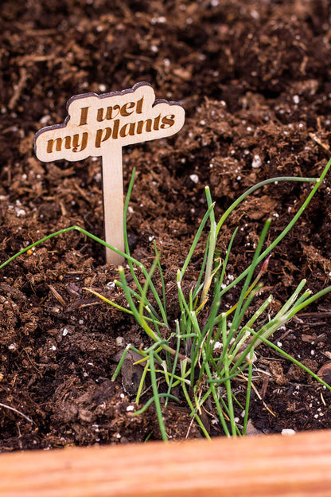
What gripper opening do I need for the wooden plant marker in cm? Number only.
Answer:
6.6
